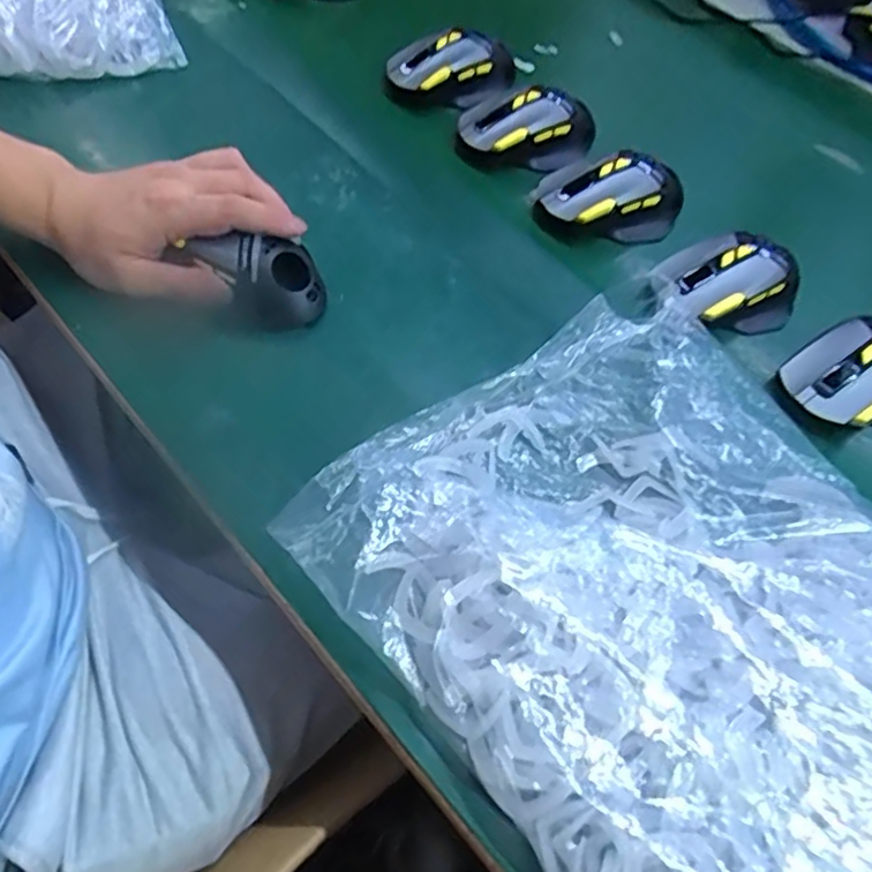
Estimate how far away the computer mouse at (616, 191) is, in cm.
52.8
